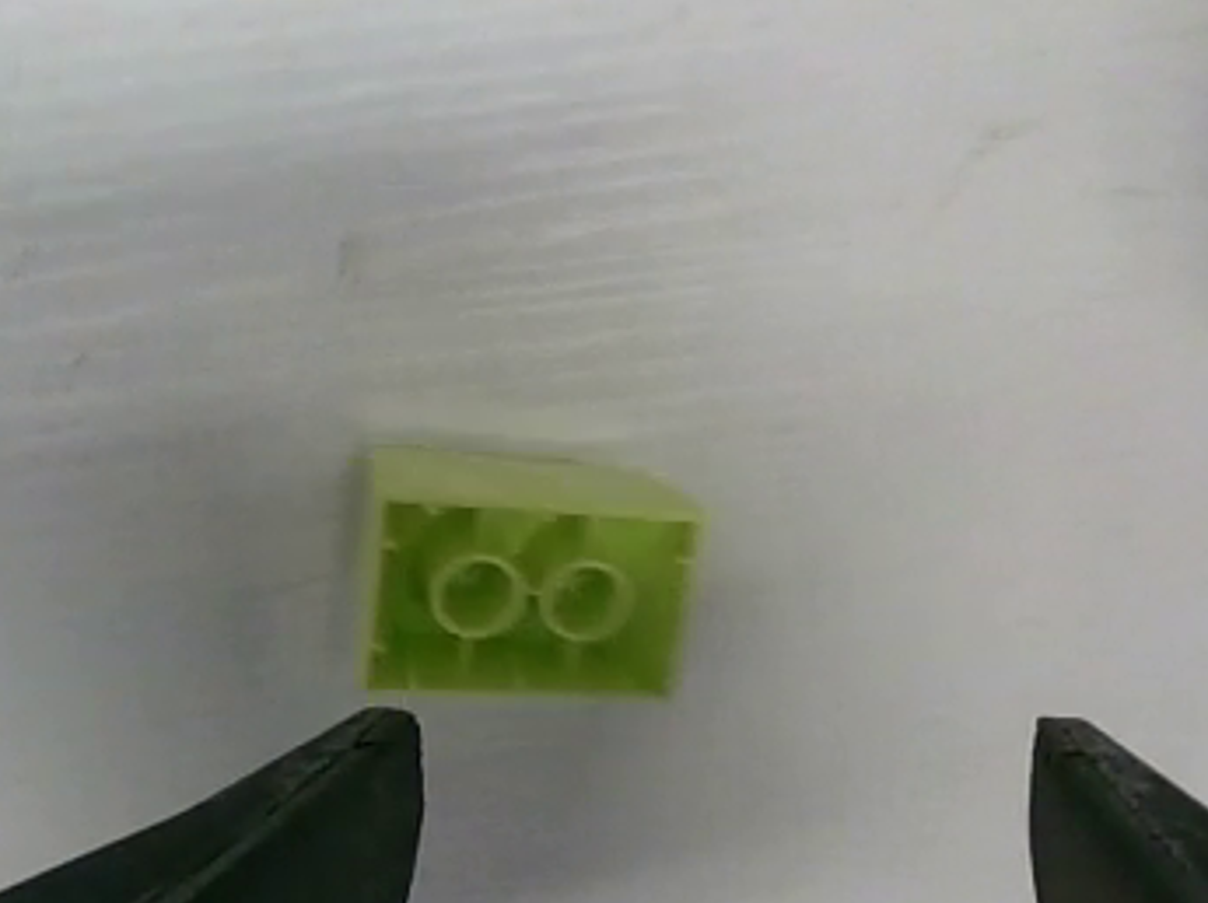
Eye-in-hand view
Input: Width across the yellow-green lego, please. Use cm.
Output: 5 centimetres.
Input: I want to know how far the yellow-green lego is from the camera. Use cm.
Output: 20 centimetres.
